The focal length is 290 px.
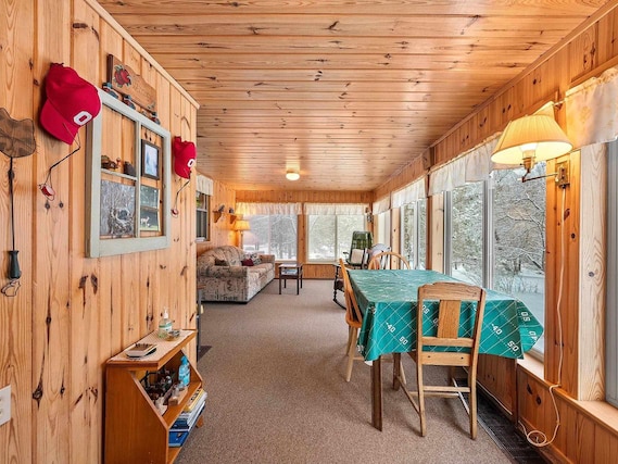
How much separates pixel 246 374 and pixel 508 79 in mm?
3049

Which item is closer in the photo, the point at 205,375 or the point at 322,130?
the point at 205,375

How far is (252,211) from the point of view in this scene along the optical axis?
24.7 ft

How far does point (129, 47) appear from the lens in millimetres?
1542

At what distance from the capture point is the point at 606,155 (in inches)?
54.4

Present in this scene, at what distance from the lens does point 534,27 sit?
1408mm

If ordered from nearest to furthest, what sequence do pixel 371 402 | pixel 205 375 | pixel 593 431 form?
pixel 593 431
pixel 371 402
pixel 205 375

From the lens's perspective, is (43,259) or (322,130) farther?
(322,130)

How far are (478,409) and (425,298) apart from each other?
44.2 inches

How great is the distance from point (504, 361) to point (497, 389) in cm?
26

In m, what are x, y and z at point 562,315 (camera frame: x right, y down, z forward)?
(1.40, 0.46, 1.53)

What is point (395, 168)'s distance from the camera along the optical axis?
480 centimetres

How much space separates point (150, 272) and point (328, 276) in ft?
19.8

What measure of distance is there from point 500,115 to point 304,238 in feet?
19.1

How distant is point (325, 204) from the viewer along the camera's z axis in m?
7.47

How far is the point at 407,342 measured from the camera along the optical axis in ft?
5.78

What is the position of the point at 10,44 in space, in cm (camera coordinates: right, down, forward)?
(-94, -59, 96)

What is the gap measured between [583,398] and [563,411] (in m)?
0.14

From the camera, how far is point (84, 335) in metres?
1.24

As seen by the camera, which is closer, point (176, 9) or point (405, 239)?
point (176, 9)

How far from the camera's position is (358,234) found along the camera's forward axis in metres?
6.08

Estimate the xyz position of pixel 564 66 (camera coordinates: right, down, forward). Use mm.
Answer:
(1410, -911, 1523)

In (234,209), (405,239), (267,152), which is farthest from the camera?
(234,209)
